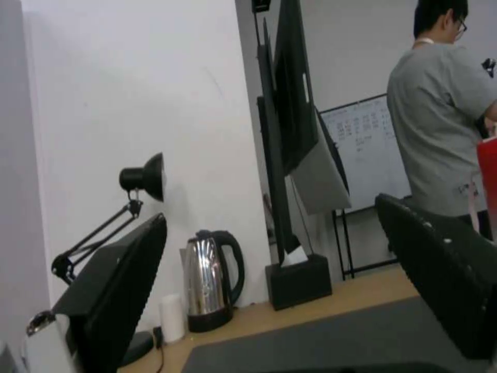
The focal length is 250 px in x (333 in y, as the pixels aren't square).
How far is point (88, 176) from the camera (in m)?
0.978
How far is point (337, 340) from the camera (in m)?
0.573
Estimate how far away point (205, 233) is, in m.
0.841
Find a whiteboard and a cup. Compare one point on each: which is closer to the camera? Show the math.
Whiteboard: at (360, 127), depth ≈ 275.6 cm
Cup: at (170, 306), depth ≈ 76.4 cm
Compare the depths: 76.4 < 275.6
Answer: cup
